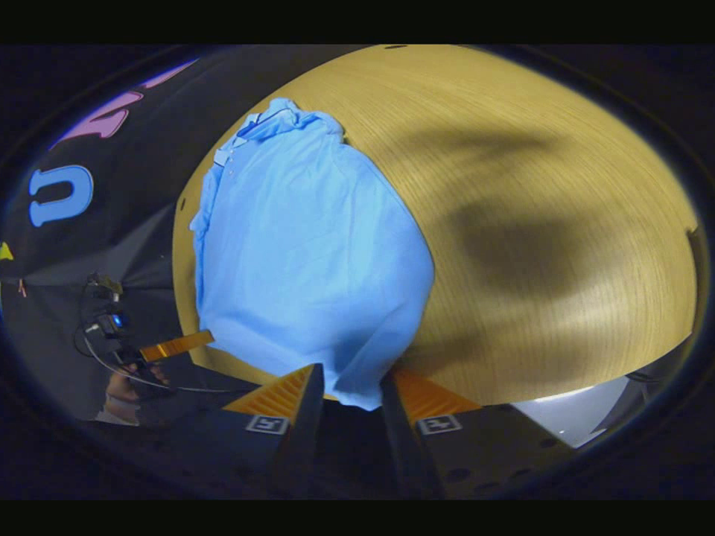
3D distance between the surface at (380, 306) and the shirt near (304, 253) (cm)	8.5
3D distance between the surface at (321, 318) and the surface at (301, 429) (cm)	11.5
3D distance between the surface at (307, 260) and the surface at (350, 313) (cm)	6.5
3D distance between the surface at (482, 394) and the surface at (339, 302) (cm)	13.4
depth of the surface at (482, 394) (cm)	11.2
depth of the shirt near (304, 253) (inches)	7.5
